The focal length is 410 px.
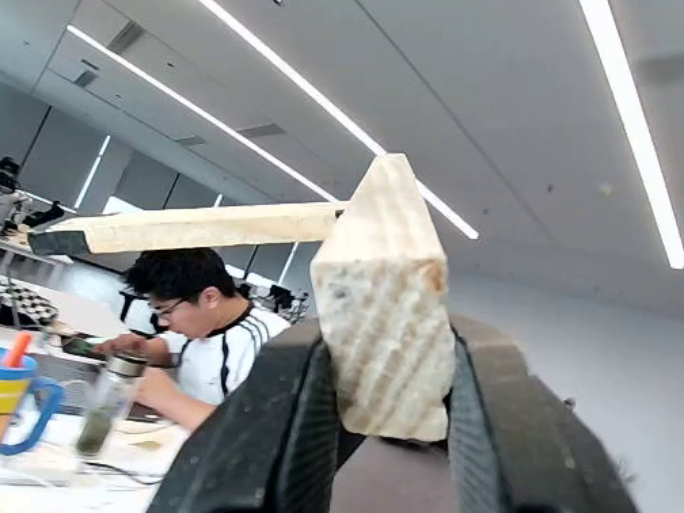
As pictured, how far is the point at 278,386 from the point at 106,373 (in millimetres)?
834

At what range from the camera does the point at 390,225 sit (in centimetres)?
9.1

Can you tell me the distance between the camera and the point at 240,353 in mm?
1126

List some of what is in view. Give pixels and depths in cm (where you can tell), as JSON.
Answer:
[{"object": "wooden leg", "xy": [380, 310], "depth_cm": 7.7}, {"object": "crossbar", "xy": [186, 227]}]

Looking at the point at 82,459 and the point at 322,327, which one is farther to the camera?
the point at 82,459

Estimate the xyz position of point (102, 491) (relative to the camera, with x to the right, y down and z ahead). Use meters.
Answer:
(-0.375, 0.371, 0.657)

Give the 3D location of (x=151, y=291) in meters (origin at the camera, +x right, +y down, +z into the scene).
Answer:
(-0.485, 0.093, 1.115)

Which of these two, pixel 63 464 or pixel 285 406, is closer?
pixel 285 406

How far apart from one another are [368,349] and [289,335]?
1.6 centimetres

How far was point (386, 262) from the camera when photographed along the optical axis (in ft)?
0.247

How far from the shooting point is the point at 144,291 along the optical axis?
1118mm

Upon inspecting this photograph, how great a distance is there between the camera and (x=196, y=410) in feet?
3.328

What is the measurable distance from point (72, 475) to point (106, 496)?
0.193 ft

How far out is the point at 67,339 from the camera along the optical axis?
4.341ft

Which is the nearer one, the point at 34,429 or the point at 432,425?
the point at 432,425

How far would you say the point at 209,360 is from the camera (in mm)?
1187

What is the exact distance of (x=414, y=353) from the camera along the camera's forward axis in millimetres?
77

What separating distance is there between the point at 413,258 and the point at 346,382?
0.028 m
